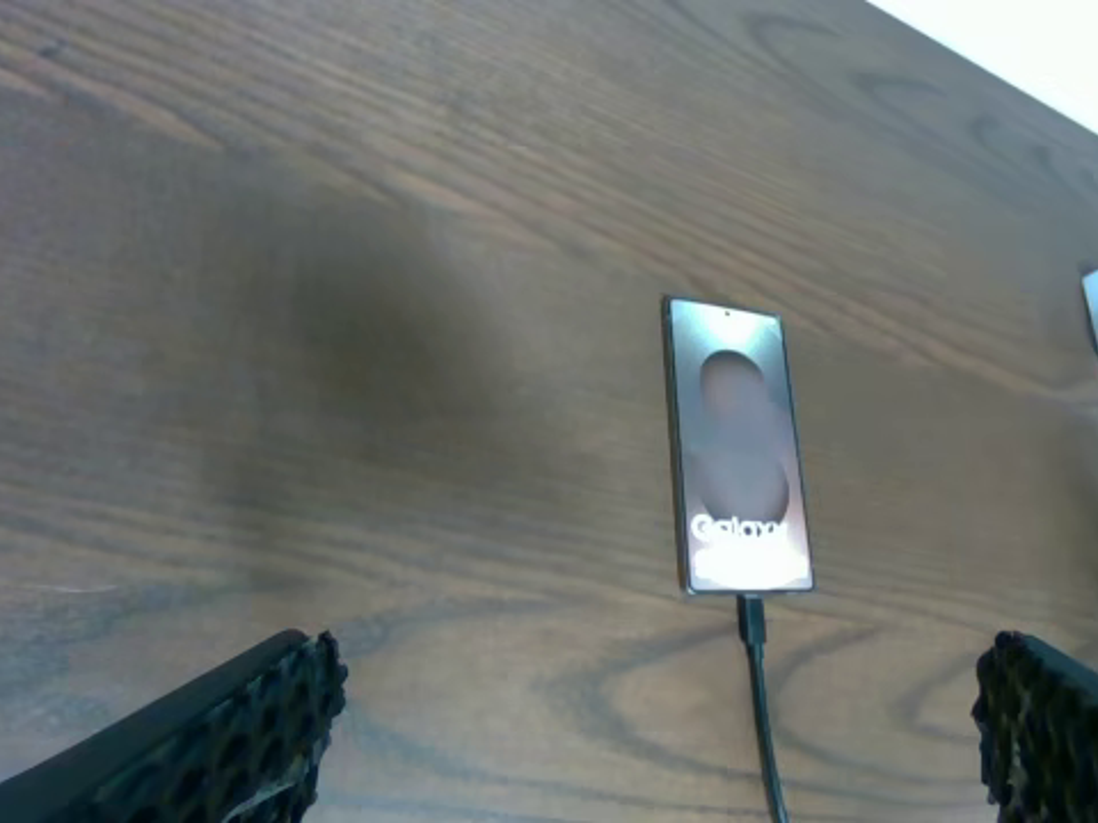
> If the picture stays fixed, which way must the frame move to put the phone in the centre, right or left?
right
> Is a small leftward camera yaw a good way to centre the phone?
no
